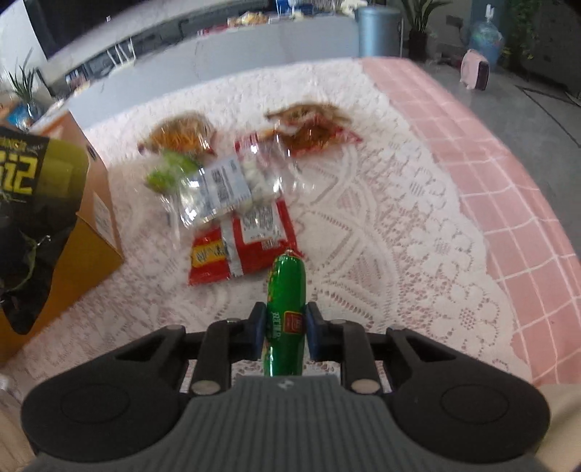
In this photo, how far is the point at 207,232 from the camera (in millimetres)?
210

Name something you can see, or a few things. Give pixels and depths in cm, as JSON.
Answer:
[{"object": "worktop", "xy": [381, 254], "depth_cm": 20.6}, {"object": "glossy green plastic-wrapped sausage stick", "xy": [286, 305], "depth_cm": 12.9}, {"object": "orange noodle-looking bag", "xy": [182, 136], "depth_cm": 26.3}, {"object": "small green pack", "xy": [171, 173], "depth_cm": 23.2}, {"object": "reddish-brown pouch", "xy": [312, 127], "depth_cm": 28.6}, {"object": "flat red packet", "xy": [225, 254], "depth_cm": 20.4}]

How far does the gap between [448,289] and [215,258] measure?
182mm

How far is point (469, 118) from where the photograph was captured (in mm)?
302

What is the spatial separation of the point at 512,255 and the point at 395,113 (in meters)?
0.235

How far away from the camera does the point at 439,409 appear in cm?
4.4

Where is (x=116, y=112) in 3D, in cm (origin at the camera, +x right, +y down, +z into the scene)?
(-116.5, -90.6, 143.6)

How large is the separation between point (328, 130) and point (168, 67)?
158.4cm

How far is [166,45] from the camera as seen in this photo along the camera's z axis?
1.291m

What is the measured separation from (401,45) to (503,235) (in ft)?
5.152

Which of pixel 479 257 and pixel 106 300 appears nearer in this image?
pixel 479 257

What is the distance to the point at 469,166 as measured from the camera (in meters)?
0.249

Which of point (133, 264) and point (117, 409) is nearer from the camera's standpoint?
point (117, 409)

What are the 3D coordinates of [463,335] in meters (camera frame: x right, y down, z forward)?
(0.130, 0.067, 0.161)

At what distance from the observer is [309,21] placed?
3.826 feet

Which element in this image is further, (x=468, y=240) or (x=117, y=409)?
(x=468, y=240)

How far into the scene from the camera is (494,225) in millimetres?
205

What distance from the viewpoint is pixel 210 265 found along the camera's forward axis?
204mm
